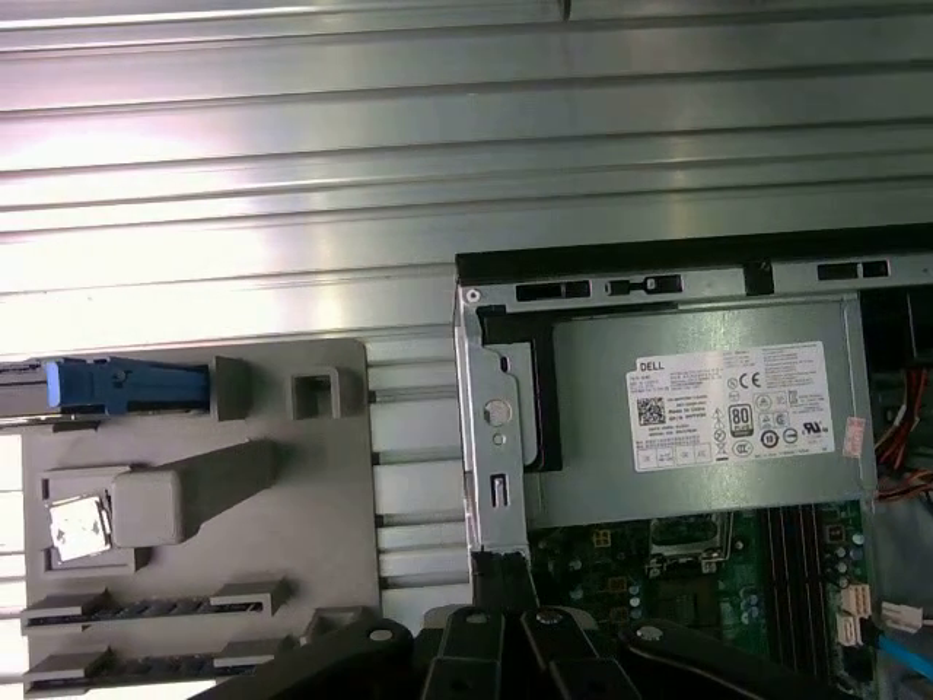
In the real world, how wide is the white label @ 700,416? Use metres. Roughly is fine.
0.04
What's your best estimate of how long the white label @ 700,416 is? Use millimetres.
77
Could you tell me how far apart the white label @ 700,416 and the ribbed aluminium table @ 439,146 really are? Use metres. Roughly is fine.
0.25
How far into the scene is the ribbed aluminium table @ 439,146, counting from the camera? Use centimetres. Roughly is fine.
38
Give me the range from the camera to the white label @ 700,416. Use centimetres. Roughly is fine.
22
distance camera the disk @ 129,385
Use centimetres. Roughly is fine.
25
